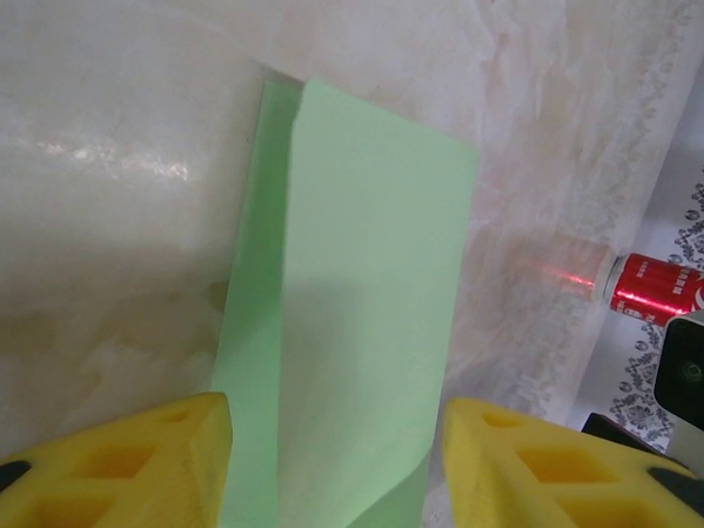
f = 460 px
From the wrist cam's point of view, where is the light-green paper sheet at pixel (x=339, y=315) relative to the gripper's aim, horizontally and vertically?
0.0 centimetres right / 0.5 centimetres up

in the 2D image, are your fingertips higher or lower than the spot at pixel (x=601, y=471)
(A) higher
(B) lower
(A)

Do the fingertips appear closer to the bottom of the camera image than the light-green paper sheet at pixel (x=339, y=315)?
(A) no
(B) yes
(B)

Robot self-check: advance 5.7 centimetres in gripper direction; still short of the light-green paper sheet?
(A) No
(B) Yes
(A)

